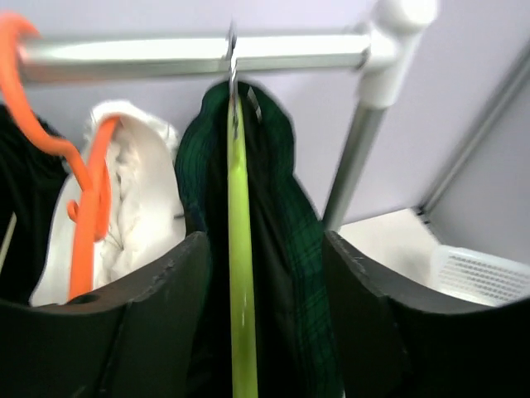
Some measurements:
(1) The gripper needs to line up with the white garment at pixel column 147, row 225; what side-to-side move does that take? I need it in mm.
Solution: 89 millimetres to the left.
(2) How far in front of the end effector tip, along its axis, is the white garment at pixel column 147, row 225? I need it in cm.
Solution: Around 6.0 centimetres forward.
